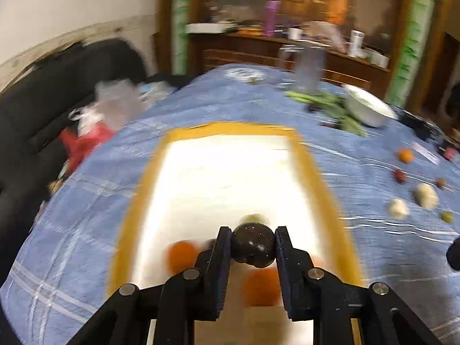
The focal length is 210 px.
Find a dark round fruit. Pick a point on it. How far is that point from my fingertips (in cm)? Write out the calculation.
Where the fingertips would meet: at (252, 232), depth ≈ 13.1 cm
Dark round fruit: at (253, 241), depth ≈ 11.0 cm
Ahead = object depth - fingertip depth = 11.0 - 13.1 = -2.1 cm
Right of the fingertips ≈ 0.0 cm
Down from the fingertips ≈ 0.0 cm
Distance = √(ahead² + right² + down²) = √((-2.1)² + 0.0² + 0.0²) = 2.1 cm
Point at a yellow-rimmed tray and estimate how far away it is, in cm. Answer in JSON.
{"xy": [208, 175], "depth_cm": 27.1}
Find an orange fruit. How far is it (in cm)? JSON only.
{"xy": [181, 252], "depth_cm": 15.9}
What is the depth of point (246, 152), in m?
0.309
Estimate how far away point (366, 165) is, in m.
0.329
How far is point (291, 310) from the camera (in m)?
0.064
